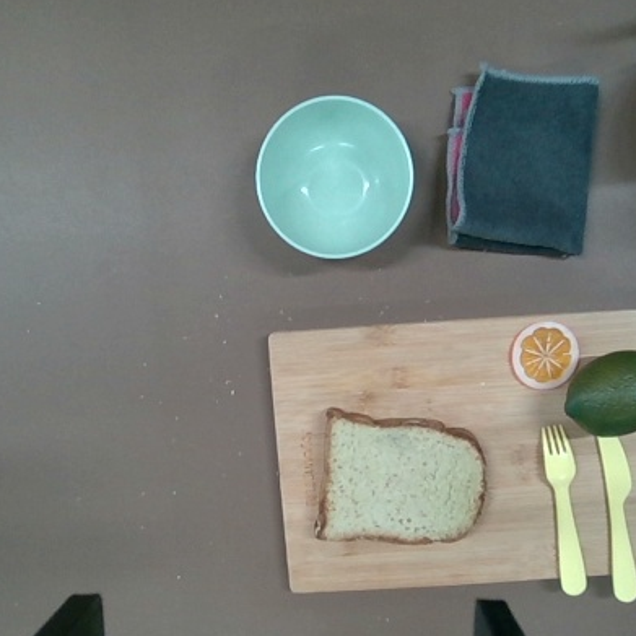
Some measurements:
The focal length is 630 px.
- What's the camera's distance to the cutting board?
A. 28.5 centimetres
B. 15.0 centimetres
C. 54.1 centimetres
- C. 54.1 centimetres
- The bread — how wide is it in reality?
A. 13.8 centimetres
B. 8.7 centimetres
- A. 13.8 centimetres
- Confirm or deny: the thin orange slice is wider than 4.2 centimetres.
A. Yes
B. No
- A. Yes
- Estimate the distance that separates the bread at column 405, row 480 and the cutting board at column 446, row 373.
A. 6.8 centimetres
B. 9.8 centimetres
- B. 9.8 centimetres
